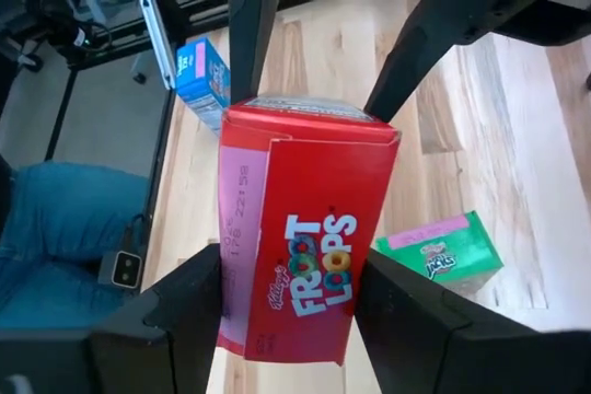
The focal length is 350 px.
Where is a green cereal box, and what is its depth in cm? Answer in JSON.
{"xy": [447, 250], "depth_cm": 24.4}
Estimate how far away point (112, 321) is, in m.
0.06
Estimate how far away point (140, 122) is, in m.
1.96
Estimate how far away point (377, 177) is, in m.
0.08
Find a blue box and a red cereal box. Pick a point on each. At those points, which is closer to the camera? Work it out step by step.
Blue box: pixel (203, 77), depth ≈ 40.8 cm
Red cereal box: pixel (308, 152), depth ≈ 7.8 cm
Depths: 7.8 < 40.8
Closer: red cereal box
